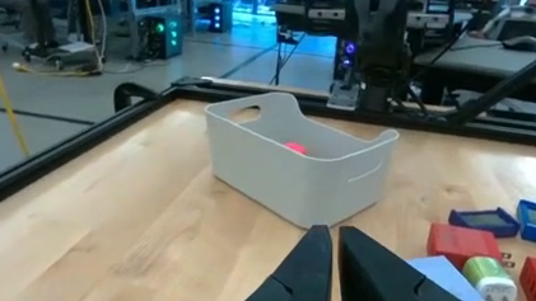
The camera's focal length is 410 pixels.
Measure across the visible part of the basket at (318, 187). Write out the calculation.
True span ≈ 21.1 cm
Opposite edges: (208, 130), (382, 191)
Span in the image = √((382 − 208)² + (191 − 130)²) = 184 px
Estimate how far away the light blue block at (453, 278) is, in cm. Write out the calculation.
True span ≈ 5.6 cm
Opposite edges: (422, 257), (484, 300)
Span in the image = √((484 − 422)² + (300 − 257)²) = 75 px
Distance from the camera = focal length × true span ÷ span in the image = 410 × 5.6 ÷ 75 = 30.6 cm
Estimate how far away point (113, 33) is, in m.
4.83
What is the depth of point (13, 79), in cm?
380.9
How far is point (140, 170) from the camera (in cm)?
51.0
